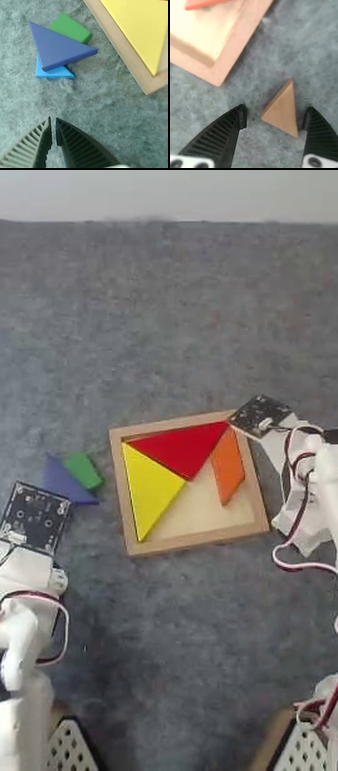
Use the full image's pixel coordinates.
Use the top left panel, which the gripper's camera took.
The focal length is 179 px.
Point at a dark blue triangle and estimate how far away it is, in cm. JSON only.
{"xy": [58, 49], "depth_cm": 14.2}
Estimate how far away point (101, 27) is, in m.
0.159
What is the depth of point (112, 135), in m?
0.141
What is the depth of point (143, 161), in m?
0.135
